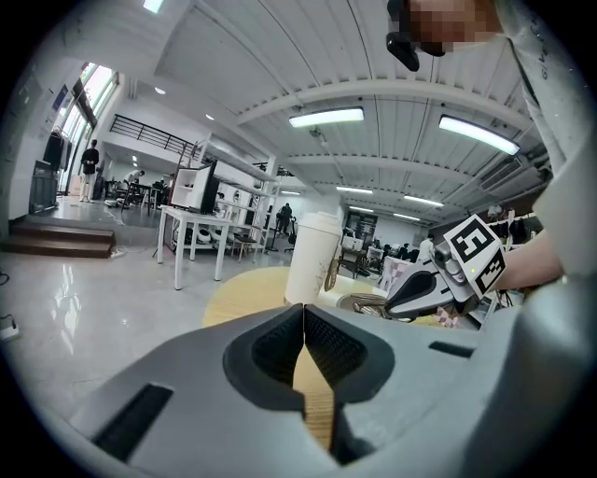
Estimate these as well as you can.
Determine the additional camera distance of the spot at (330, 120) over the spot at (390, 286). [metres] Answer: Approximately 0.52 metres.
Determine the additional camera distance of the spot at (354, 141) over the spot at (270, 300). [metres] Answer: Approximately 2.21 metres.
Determine the additional camera distance of the spot at (256, 116) over the spot at (359, 113). [metres] Answer: Approximately 0.64 metres.
